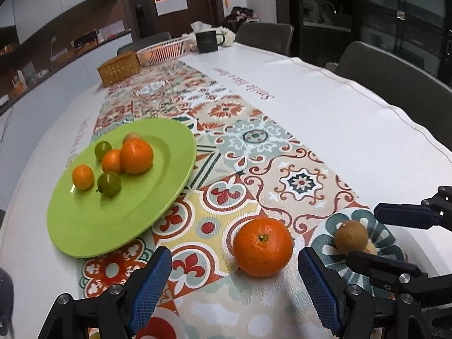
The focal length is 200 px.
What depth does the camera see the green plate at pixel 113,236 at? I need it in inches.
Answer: 6.0 in
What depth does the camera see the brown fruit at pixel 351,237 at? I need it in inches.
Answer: 4.9 in
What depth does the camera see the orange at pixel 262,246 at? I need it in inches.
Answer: 4.7 in
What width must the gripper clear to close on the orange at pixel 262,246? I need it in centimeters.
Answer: 4.2 cm
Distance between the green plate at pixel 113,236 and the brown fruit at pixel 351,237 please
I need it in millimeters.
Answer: 193 mm
